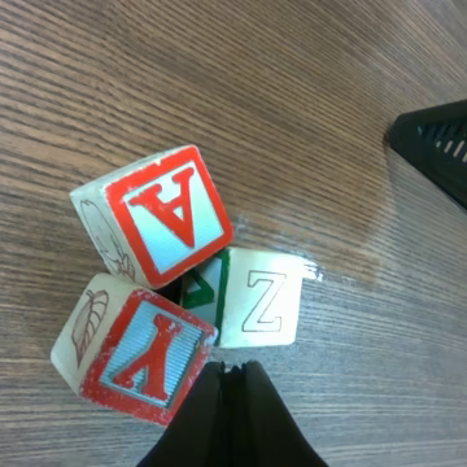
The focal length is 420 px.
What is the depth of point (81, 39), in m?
0.124
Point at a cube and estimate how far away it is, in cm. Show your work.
Pixel: (130, 350)
Endpoints: (101, 404), (160, 297)
Size in the image = sqrt((160 - 101)^2 + (404 - 297)^2) = 122 px
Physical size: about 2.9 cm
Depth = focal length * physical size / size in the image = 420 * 2.9 / 122 = 10.0 cm
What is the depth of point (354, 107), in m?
0.197
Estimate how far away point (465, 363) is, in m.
0.269
